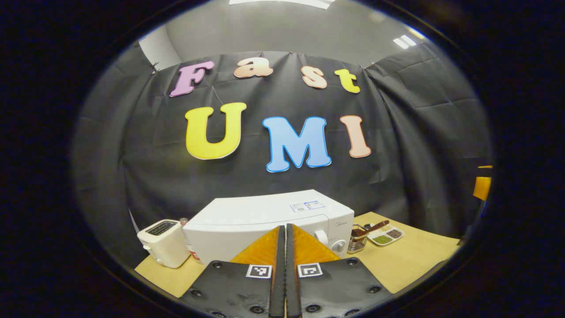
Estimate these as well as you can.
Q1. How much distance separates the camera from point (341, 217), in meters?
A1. 0.294m

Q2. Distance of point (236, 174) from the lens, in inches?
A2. 25.4in

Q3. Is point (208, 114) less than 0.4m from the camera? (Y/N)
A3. N

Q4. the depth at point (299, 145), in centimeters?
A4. 72.5cm

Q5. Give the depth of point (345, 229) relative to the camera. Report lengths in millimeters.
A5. 301mm

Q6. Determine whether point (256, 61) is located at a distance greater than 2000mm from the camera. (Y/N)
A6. N

